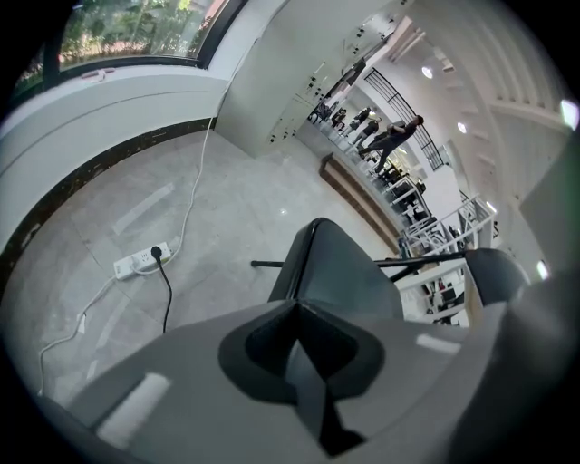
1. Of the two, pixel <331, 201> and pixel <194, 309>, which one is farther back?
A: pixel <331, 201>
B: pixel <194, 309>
A
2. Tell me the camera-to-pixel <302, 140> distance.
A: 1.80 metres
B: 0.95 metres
A
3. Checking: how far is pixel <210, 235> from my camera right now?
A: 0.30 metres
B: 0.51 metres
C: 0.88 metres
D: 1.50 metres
B
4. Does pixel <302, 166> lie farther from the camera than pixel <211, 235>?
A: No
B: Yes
B
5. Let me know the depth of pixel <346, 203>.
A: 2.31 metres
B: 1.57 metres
B
